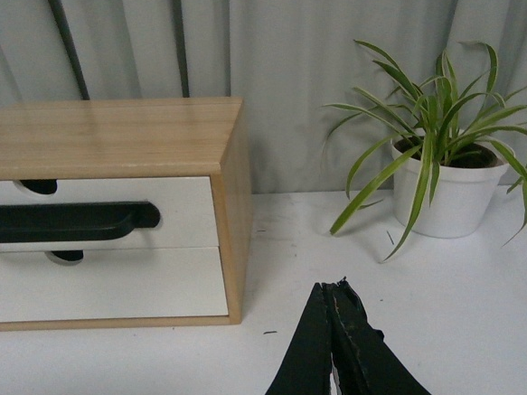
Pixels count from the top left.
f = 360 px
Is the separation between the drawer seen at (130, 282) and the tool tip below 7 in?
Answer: Nope
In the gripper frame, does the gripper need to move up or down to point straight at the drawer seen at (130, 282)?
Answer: Down
